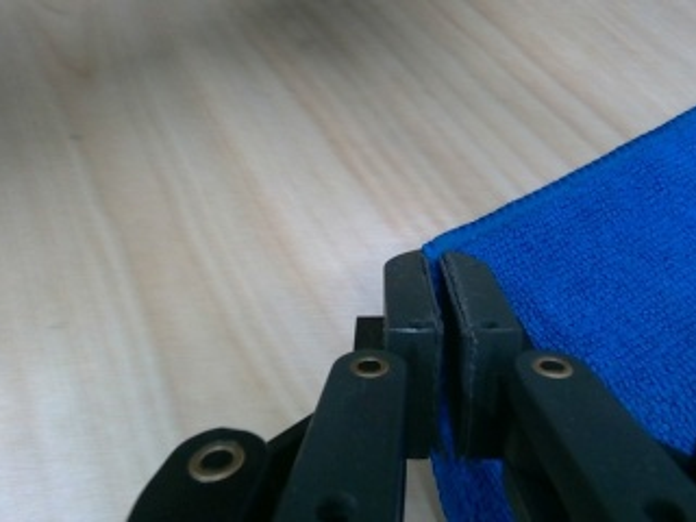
How far does the spot at (x=620, y=292) lie from the point of view of this shot? Roughly is fine. -> Roughly 93 mm
Has the spot at (x=125, y=368) got more than 50 mm of space between it and the camera? (Y/N) -> Y
Q: distance between the bright blue terry cloth at (x=692, y=270) and the pale wood-grain table at (x=148, y=196)? Roughly is fine. -> Roughly 141 mm
Estimate the distance from the camera to the pale wood-grain table at (x=148, y=196). Roughly is fine. -> Roughly 143 mm
Which is the more faraway one, the spot at (x=640, y=144) or the bright blue terry cloth at (x=692, y=270)? -> The spot at (x=640, y=144)
Work out how far the spot at (x=66, y=251) is from the camera's viewpoint. Roughly is fine. -> Roughly 137 mm
By how much does the camera's distance to the spot at (x=22, y=155) exceed its distance to the spot at (x=38, y=423)? Roughly is fine. -> Roughly 41 mm
